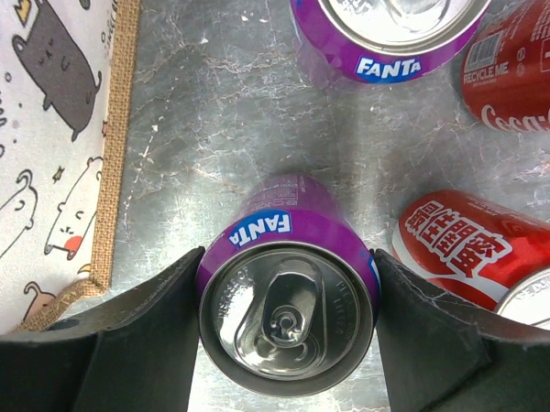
how far away is the red Coca-Cola can at (524, 68) from the camera in this shot
I need it in mm. -> 144
Looking at the image, is the red Coca-Cola can at (524, 68) situated on the gripper's left or right? -> right
